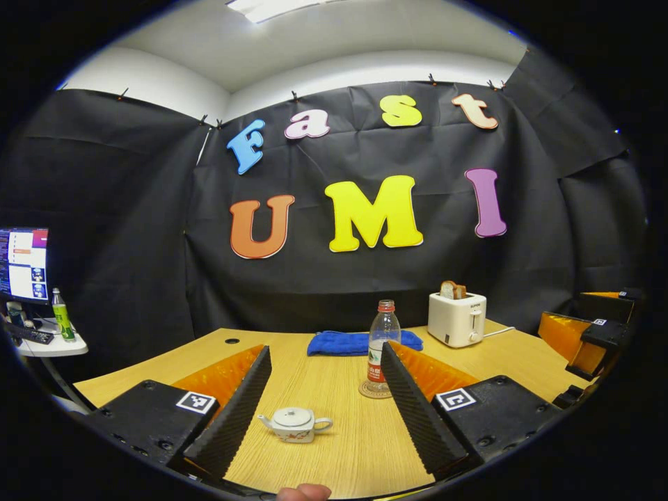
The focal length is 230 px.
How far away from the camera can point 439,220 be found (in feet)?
2.32

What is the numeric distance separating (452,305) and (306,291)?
1.611 ft

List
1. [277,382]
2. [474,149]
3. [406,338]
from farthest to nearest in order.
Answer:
[474,149] → [406,338] → [277,382]

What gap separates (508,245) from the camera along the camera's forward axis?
2.070ft

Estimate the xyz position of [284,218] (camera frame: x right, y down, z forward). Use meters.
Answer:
(-0.198, -0.144, 0.864)

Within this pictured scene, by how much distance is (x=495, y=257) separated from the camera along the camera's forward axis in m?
0.65

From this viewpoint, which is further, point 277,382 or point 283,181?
point 283,181

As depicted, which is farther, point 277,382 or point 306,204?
point 306,204

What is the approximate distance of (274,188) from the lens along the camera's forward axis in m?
0.91

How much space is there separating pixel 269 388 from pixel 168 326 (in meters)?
0.69

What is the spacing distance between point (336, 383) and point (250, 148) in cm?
116.7

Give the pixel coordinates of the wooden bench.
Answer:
(330, 445)

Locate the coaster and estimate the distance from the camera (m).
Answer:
(372, 394), 0.339 m

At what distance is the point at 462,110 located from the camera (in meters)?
0.69

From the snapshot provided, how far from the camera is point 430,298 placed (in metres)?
0.65

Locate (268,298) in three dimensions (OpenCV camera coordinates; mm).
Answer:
(-249, 210, 808)

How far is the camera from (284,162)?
0.92 meters

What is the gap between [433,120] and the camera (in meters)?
0.75

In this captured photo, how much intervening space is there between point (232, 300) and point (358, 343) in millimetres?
564
